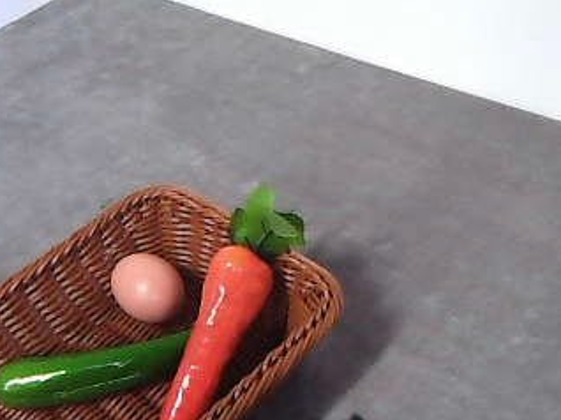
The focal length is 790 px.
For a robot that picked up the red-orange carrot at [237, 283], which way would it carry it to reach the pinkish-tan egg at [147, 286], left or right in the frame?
Left.
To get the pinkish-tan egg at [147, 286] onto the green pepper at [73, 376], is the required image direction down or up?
Down.
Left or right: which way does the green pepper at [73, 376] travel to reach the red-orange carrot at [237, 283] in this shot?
Right.
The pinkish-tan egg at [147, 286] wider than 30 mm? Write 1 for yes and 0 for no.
1
